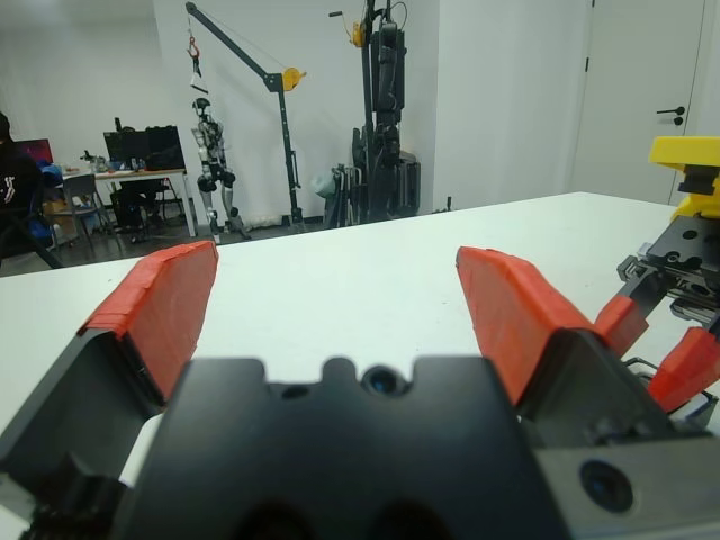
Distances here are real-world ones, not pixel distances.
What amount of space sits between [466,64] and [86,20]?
3.112 m

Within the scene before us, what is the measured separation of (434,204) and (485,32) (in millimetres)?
1184

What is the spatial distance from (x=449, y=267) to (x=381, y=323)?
0.196 metres

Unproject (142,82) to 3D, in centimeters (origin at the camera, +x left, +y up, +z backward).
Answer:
(174.9, 178.8, -299.5)

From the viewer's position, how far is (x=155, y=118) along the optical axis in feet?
10.210

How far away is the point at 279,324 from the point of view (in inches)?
14.07

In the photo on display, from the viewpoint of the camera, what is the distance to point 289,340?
32.9 cm

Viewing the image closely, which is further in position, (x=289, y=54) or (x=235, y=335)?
(x=289, y=54)

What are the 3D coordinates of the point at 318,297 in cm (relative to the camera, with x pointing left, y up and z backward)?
(2.4, -1.8, -41.4)

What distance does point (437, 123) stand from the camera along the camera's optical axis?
8.052 ft

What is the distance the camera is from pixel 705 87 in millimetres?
1803

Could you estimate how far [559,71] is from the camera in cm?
247.0

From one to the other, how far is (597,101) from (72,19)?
419.8 cm

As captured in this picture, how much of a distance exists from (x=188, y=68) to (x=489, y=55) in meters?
2.215

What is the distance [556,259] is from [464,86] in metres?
2.406

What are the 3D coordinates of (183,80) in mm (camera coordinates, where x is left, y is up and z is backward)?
(1189, 1560, -2592)

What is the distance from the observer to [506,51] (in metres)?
2.360

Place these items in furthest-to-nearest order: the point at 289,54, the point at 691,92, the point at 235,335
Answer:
the point at 289,54 → the point at 691,92 → the point at 235,335

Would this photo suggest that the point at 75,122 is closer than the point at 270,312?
No

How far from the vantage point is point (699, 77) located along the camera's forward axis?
1.819 m

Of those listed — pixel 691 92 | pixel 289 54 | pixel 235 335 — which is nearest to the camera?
pixel 235 335

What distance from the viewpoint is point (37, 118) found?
9.632 ft

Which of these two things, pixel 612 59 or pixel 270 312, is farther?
pixel 612 59
